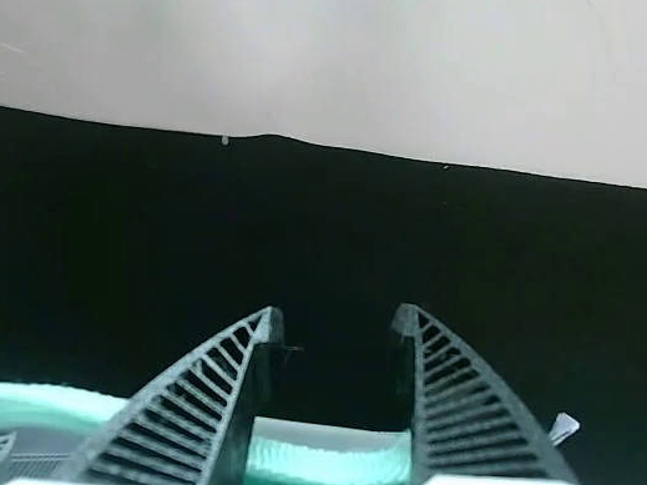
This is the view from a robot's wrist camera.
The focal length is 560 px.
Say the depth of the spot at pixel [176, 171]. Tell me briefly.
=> Close to 45.0 cm.
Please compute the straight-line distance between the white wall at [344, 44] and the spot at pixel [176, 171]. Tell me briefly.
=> Somewhere around 17.3 cm.
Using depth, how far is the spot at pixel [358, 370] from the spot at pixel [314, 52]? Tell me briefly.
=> The distance is about 21.2 cm.
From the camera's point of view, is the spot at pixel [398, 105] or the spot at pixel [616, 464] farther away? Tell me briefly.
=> The spot at pixel [398, 105], I'd say.
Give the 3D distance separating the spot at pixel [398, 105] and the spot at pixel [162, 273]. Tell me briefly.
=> 20.3 cm
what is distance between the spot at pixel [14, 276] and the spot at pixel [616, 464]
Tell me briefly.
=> Estimated: 40.7 cm.
